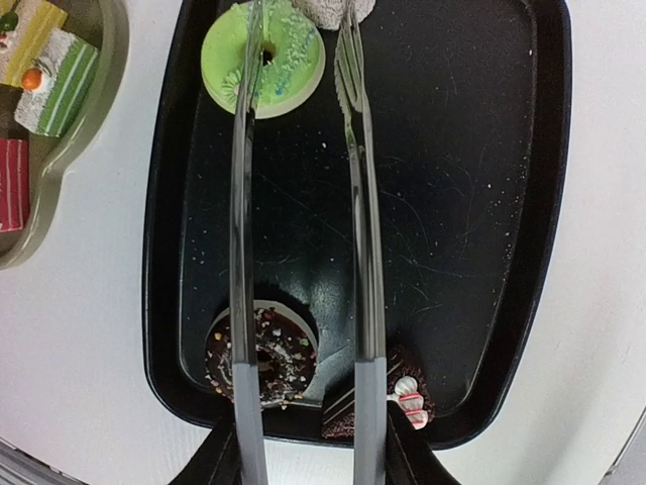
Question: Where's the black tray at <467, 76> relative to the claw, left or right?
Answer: right

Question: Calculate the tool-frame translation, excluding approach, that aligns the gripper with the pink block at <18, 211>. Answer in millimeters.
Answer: left by 211, then up by 26

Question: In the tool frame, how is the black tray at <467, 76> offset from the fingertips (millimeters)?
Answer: right by 98, then up by 99, then forward by 152

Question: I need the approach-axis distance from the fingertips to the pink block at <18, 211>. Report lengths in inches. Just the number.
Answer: 4.6

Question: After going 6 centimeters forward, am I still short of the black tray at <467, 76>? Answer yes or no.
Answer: yes

